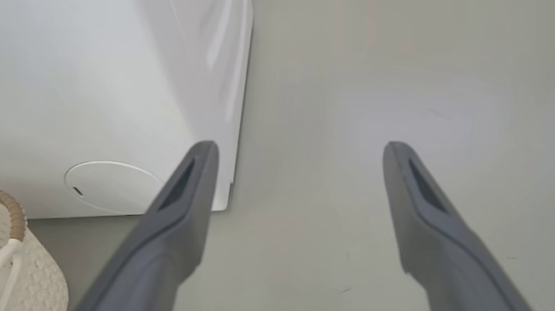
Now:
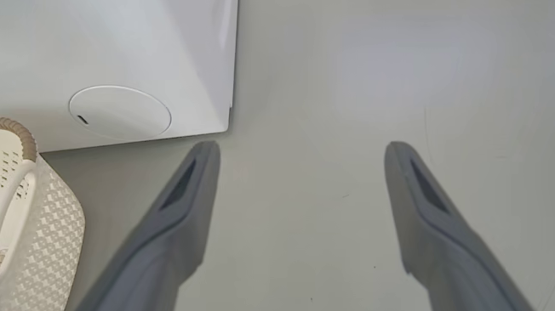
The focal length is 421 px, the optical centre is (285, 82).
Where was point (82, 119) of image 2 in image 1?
[76, 190]
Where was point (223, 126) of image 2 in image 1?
[222, 203]
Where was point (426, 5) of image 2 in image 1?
[435, 87]
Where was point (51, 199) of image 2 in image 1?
[37, 279]
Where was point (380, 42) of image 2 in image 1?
[389, 123]
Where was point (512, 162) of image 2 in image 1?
[527, 265]
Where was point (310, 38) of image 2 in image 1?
[317, 114]
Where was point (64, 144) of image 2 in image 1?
[56, 212]
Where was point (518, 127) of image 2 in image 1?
[532, 225]
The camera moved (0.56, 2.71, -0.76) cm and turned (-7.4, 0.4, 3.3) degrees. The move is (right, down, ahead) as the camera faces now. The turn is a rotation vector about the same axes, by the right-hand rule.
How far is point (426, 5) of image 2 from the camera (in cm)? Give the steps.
Match in image 1: (435, 87)
Lens distortion: small
Without the rotation = (435, 87) rotated by (7.4, -0.4, -3.3) degrees = (431, 24)
Shift in y = 24 - 5 = 19 px
Pixels from centre = 24 - 82 = -58 px
Depth = (focal length * move down - pixels from centre * move ahead) / shift = (421 * 2.71 - (-58) * (-0.76)) / 19 = (1140.91 - 44.08) / 19 = 1096.83 / 19 = 57.7 cm
